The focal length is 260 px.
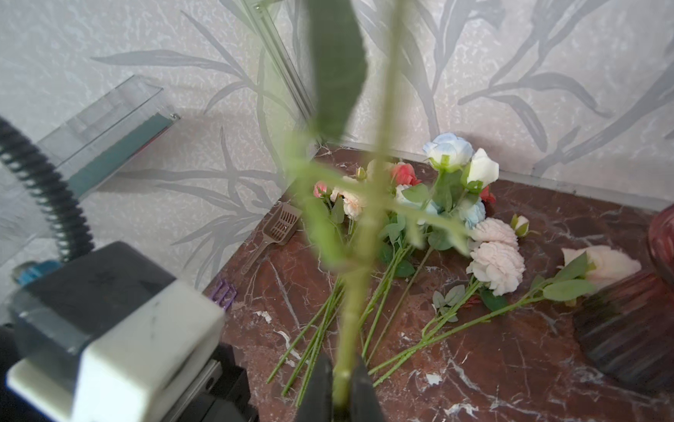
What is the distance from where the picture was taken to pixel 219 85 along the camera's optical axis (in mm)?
628

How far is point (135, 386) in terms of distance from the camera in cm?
6.2

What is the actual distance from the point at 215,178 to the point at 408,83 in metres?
0.517

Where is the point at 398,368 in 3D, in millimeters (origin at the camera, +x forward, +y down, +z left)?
(400, 230, -95)

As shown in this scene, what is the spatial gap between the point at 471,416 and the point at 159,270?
0.418 metres

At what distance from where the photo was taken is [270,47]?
2.219ft

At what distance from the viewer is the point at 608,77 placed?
0.351 m

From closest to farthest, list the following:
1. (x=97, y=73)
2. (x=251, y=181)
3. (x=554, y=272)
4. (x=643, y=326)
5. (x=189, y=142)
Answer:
1. (x=643, y=326)
2. (x=554, y=272)
3. (x=97, y=73)
4. (x=189, y=142)
5. (x=251, y=181)

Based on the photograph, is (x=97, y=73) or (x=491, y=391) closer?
(x=491, y=391)

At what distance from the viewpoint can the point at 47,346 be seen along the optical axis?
62 mm

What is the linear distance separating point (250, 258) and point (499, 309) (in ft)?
1.777

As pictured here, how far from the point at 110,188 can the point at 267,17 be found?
49.8 centimetres

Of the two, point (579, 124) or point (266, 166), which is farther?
point (266, 166)

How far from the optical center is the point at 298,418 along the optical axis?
0.064 metres

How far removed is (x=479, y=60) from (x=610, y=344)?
0.402 meters

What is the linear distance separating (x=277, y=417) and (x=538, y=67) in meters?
0.656

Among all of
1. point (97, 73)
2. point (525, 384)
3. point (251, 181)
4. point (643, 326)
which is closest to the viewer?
point (643, 326)

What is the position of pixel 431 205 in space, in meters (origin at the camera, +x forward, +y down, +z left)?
(0.457, -0.008, -0.167)

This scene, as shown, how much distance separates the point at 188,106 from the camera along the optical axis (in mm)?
594

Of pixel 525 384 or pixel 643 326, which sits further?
pixel 525 384

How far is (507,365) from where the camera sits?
0.353 meters

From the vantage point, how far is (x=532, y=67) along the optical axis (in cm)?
39.5

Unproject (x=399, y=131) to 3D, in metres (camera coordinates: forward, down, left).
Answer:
(0.659, -0.187, -0.158)
